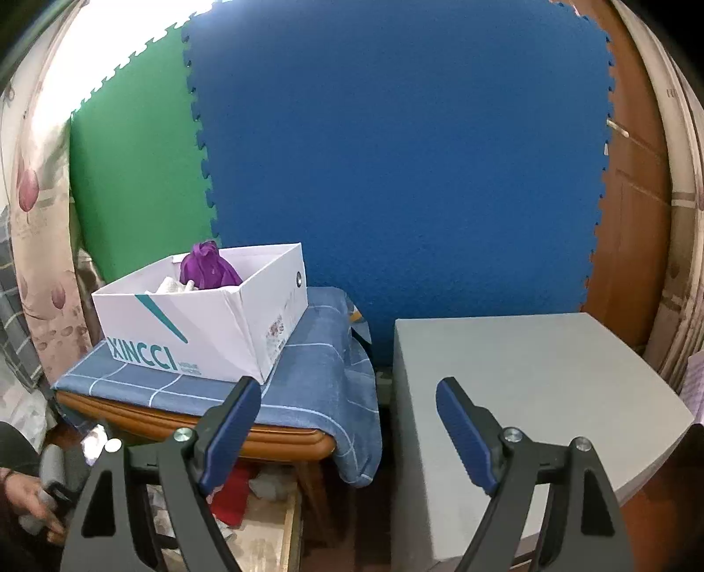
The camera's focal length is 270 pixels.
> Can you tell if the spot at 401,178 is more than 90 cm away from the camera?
no
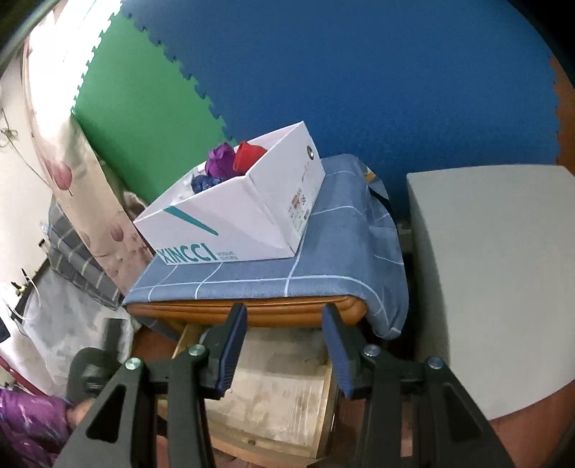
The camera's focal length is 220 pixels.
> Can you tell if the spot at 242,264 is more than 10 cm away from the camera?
yes
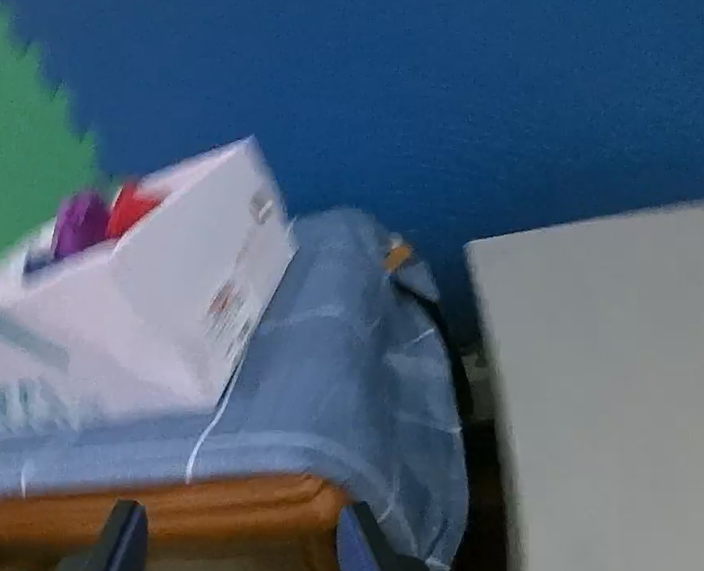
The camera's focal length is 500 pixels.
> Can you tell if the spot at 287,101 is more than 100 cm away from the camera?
no
